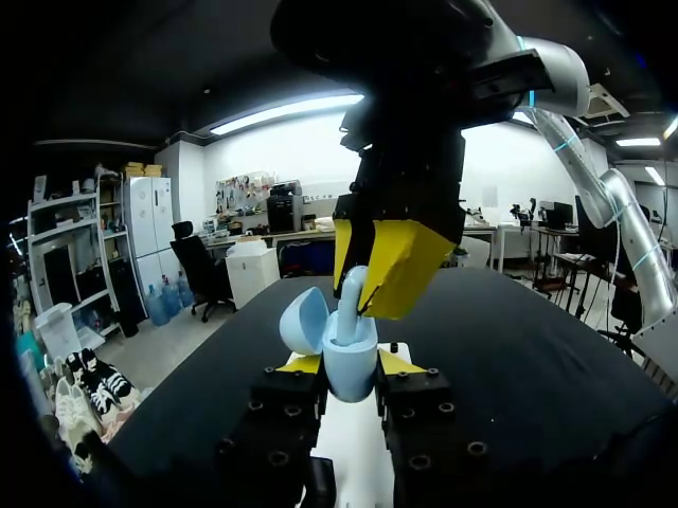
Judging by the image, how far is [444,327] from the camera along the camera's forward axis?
33.9 centimetres

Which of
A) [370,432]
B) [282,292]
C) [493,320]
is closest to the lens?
[370,432]

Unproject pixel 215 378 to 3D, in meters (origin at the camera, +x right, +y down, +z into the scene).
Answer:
(-0.190, 0.153, 0.234)

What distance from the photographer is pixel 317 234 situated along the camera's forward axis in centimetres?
249.6

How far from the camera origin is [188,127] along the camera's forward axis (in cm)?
233.8

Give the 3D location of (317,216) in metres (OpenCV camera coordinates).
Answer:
(-0.505, -0.678, 2.947)

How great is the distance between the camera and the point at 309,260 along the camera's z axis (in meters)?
2.841

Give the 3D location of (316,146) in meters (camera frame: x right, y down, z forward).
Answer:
(-0.554, -1.734, 2.867)

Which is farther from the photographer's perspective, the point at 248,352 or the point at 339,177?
the point at 339,177

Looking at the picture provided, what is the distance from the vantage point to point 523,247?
292.7 cm

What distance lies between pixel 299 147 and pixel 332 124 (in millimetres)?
596

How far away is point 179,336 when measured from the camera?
1682mm

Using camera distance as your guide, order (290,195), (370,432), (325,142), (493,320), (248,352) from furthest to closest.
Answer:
(325,142), (290,195), (493,320), (248,352), (370,432)

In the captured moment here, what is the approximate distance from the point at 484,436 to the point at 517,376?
10.4cm

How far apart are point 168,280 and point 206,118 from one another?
99.19 inches

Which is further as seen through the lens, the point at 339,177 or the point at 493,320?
the point at 339,177

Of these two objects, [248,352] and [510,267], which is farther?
[510,267]

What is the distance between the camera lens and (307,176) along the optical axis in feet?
9.700

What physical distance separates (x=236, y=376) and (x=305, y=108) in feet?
10.302

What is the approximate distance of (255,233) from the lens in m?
2.936

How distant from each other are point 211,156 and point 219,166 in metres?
0.343

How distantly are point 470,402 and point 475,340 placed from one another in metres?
0.128

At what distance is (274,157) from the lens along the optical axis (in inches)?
115.15
